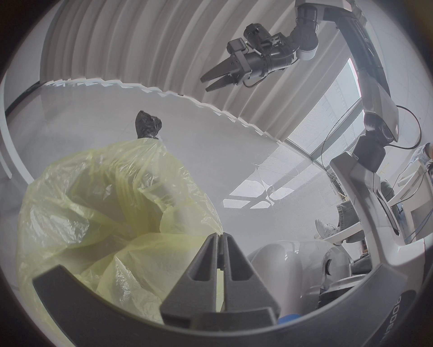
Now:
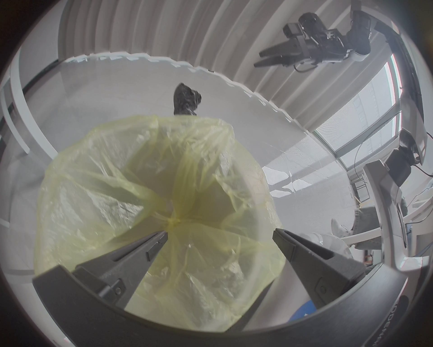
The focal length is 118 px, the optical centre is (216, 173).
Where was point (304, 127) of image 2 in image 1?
[275, 137]
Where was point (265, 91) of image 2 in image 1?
[233, 109]
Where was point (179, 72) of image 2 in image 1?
[150, 98]
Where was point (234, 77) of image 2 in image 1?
[202, 99]
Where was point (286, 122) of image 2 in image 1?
[257, 135]
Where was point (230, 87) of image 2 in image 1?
[200, 108]
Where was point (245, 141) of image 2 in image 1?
[214, 159]
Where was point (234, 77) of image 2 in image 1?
[202, 98]
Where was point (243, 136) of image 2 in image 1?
[213, 155]
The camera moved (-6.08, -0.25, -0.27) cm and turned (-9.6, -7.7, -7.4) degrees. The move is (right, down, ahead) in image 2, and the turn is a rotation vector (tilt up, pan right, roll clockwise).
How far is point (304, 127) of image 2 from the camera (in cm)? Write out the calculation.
Match in image 1: (275, 137)
Lens distortion: too large to triangulate
Depth by eye ~ 125.7 cm
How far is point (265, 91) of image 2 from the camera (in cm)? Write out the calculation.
Match in image 1: (233, 109)
Lens distortion: too large to triangulate
Depth by eye ~ 105.9 cm
